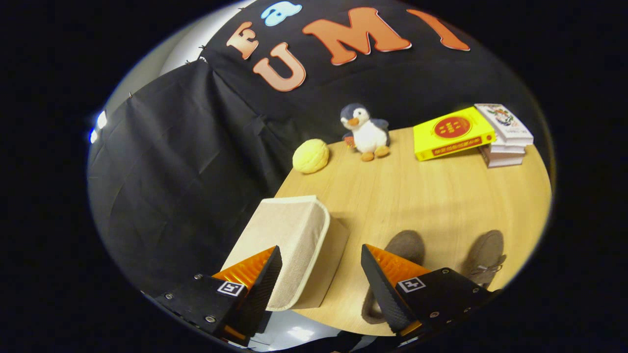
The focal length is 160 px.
Which of the two, the penguin toy located at [365, 131] or the beige fabric storage box located at [289, 239], is further from the camera? Looking at the penguin toy located at [365, 131] and the beige fabric storage box located at [289, 239], the one further back is the penguin toy.
Which of the two, the wooden table located at [431, 195] or the yellow round plush located at [310, 156], is further from the camera? Looking at the wooden table located at [431, 195] and the yellow round plush located at [310, 156], the one further back is the yellow round plush.
Let me know the depth of the yellow book located at [451, 132]. In mm, please. The camera sees the yellow book located at [451, 132] at a depth of 325 mm.
I'm about to grab the yellow round plush located at [310, 156]. How wide is it (mm)? The yellow round plush located at [310, 156] has a width of 178 mm.
